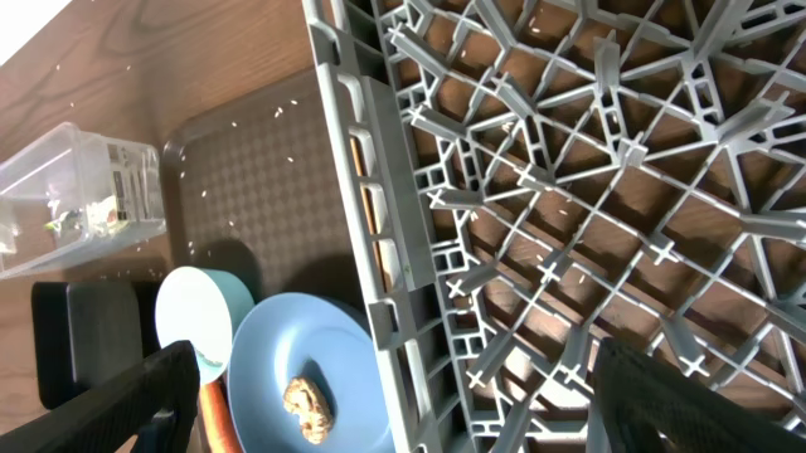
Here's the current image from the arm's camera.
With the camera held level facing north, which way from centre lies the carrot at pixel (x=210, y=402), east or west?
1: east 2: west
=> 2: west
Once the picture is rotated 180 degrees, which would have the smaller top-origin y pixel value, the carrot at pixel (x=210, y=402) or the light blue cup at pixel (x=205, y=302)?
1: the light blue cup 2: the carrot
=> 2: the carrot
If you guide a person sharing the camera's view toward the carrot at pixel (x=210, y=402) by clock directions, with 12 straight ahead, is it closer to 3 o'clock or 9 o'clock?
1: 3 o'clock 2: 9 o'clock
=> 2: 9 o'clock
